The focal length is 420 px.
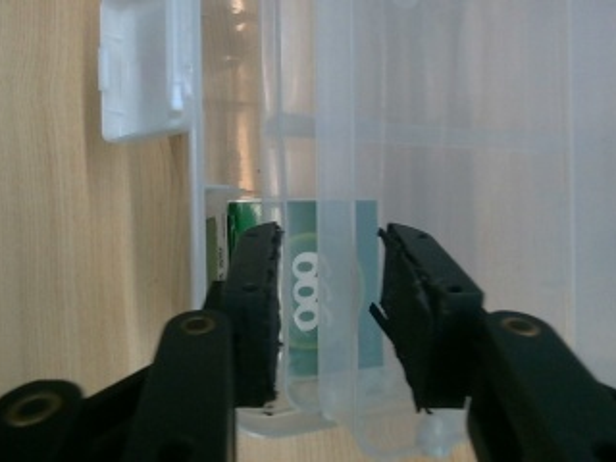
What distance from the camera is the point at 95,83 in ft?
0.772

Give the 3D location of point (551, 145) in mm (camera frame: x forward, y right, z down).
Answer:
(265, 152, -54)

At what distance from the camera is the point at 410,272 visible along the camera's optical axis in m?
0.091

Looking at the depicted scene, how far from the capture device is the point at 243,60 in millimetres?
269

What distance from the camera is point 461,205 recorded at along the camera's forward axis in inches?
9.98

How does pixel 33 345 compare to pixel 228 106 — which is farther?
pixel 228 106

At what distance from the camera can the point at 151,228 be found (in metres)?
0.246

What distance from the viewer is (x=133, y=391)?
2.51 inches

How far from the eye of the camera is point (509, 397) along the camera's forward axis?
0.062 meters

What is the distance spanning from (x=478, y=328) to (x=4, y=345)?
24.1 centimetres

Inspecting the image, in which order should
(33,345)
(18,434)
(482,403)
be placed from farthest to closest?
(33,345)
(482,403)
(18,434)

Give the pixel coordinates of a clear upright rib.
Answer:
(333,239)

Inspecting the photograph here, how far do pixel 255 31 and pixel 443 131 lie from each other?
13.7cm

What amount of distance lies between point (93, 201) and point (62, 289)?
2.05 inches

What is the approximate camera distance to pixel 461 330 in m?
0.078

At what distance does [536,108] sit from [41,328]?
0.317m

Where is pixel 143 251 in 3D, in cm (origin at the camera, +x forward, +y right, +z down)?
(24.4, -9.7, 1.2)

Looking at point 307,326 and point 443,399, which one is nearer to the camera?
point 443,399
